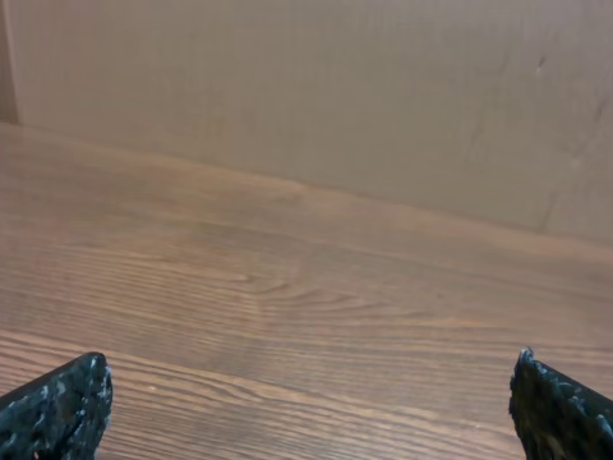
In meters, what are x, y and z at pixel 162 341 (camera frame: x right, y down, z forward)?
(-0.109, 0.085, 0.318)

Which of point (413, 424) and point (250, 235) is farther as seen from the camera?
point (250, 235)

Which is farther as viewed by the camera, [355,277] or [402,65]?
[402,65]

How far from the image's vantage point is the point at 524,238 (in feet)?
1.928

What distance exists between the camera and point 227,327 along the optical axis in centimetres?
34.3

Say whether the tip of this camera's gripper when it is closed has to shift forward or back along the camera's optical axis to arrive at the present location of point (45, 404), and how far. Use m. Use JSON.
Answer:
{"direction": "back", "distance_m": 0.022}

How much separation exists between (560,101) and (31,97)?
749 millimetres

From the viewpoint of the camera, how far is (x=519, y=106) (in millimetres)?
548

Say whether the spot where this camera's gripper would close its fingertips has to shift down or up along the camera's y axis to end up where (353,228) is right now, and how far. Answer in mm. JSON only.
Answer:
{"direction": "up", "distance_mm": 36}

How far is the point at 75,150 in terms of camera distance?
0.592 meters

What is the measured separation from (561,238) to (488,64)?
282mm

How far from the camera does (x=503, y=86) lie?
21.18 inches

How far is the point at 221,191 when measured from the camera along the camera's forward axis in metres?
0.557

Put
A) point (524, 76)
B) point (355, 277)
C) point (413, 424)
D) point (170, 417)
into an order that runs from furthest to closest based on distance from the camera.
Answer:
point (524, 76), point (355, 277), point (413, 424), point (170, 417)

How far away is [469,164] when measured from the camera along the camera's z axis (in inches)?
23.29

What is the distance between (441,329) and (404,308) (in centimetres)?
3.9

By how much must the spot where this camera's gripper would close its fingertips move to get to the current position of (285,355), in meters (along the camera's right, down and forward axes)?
(-0.018, 0.065, 0.231)

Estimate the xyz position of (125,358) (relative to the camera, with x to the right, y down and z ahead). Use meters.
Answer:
(-0.130, 0.092, 0.300)

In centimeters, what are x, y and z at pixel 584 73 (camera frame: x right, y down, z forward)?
(35.7, -20.1, 52.0)

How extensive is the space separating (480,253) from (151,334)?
404 millimetres

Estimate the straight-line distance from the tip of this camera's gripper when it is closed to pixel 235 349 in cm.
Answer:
24.2

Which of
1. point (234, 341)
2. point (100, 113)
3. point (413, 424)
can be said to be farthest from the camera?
point (100, 113)

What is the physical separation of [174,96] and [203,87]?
0.152 feet

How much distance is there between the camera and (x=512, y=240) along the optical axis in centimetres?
57.7

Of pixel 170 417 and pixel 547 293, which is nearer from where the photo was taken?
pixel 170 417

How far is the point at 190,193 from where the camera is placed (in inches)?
21.20

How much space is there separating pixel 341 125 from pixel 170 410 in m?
0.435
